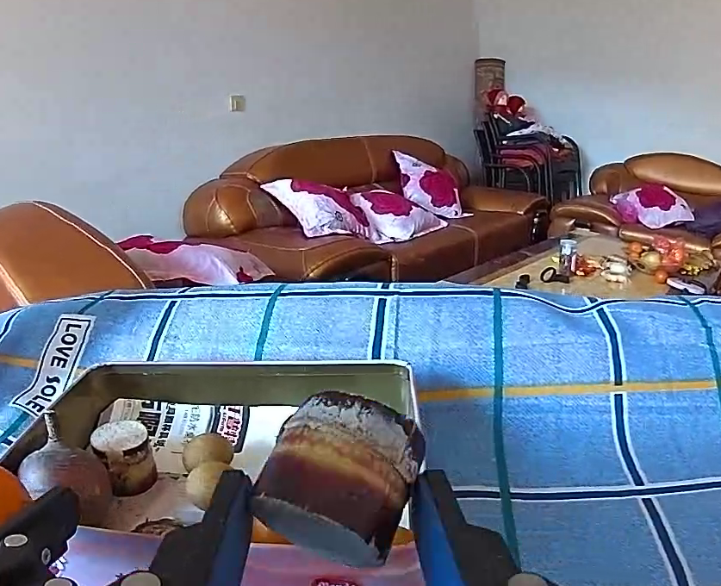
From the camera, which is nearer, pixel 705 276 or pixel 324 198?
pixel 705 276

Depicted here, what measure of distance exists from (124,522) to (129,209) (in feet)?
7.690

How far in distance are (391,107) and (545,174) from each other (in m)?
1.194

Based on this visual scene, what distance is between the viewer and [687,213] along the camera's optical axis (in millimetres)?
2873

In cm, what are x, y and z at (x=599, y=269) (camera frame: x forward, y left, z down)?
(177.6, -86.3, -10.0)

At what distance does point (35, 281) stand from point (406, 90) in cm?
316.7

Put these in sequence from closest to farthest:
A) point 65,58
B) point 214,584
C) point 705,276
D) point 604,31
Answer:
point 214,584, point 705,276, point 65,58, point 604,31

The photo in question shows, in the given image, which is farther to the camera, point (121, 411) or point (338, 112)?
point (338, 112)

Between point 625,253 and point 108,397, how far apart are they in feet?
6.279

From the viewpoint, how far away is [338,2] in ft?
9.946

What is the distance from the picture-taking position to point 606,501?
0.773 ft

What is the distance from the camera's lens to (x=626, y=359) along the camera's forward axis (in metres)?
0.308

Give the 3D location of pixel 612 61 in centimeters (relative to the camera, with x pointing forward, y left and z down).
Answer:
(356.1, -199.3, -186.0)

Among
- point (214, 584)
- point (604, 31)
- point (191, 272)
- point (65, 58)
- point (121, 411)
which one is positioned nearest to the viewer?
point (214, 584)

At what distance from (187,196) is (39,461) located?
2.490 meters

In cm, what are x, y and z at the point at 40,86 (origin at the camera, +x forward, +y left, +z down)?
(185.7, 135.1, -93.1)

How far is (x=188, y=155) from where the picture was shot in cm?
249.3

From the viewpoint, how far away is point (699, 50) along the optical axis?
309.4 cm

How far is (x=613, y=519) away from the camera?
0.223m

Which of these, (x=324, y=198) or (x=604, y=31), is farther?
(x=604, y=31)

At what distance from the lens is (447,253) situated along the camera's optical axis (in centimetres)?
249.8

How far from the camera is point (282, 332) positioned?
13.94 inches

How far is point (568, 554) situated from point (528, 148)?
3850 millimetres
